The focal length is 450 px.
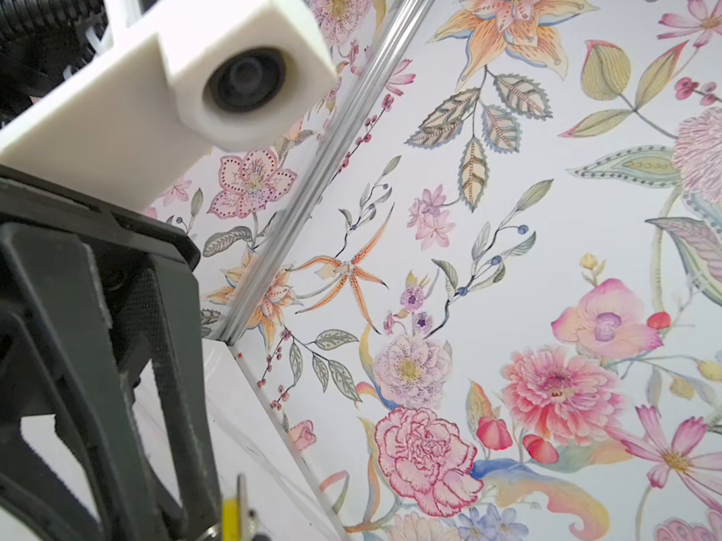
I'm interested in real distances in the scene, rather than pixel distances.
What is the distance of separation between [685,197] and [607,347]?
16.6cm

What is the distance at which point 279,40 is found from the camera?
0.100 metres

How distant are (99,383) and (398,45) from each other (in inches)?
34.01

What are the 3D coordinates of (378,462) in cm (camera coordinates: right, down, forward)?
(2.1, 28.0, 72.2)

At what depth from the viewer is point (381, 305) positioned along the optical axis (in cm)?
77.9

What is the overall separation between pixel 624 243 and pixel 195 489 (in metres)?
0.618

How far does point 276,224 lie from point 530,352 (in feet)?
1.616

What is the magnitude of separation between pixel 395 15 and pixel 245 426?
0.701m

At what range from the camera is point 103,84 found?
0.099 m

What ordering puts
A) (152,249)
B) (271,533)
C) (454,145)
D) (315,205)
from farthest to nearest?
(315,205), (454,145), (271,533), (152,249)

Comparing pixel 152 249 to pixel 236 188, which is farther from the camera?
pixel 236 188

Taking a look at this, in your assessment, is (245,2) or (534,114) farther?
(534,114)

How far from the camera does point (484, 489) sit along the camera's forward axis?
637 mm

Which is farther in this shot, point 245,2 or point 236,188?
point 236,188

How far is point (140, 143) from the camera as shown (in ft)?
0.387

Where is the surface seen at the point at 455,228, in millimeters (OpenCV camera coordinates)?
(127, -57, 740)

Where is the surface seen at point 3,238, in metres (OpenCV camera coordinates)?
(-0.078, -0.007, 0.084)

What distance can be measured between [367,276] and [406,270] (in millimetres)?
70

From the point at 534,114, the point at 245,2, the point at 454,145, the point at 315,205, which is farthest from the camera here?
the point at 315,205

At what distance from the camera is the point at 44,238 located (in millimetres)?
93

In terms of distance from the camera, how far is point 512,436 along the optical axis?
0.636 meters

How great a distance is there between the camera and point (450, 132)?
0.778 m

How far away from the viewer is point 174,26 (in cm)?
9.2
